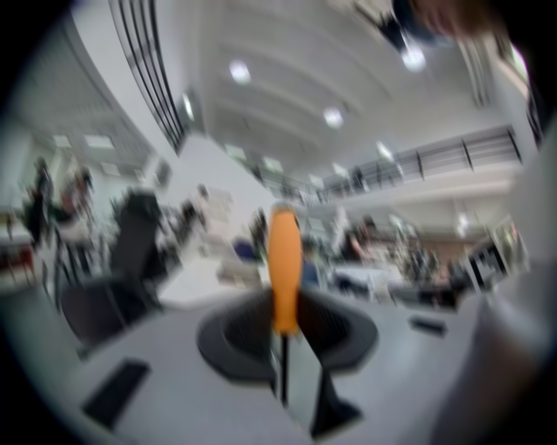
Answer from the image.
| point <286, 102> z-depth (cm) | 410 |
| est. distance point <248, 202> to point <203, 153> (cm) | 212 |
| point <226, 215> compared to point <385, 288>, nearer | point <385, 288> |
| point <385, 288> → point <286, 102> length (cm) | 631 |
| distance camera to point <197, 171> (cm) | 335 |
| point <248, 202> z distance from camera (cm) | 392 |
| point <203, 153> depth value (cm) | 343 |
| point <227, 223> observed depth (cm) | 360 |
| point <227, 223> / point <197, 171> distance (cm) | 182 |
